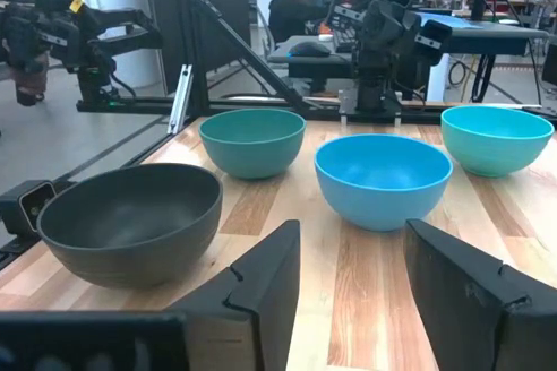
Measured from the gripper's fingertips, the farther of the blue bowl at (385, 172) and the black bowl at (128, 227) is the blue bowl.
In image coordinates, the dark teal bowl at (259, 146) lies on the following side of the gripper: left.
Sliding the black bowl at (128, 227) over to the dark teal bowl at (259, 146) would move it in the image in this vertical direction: up.
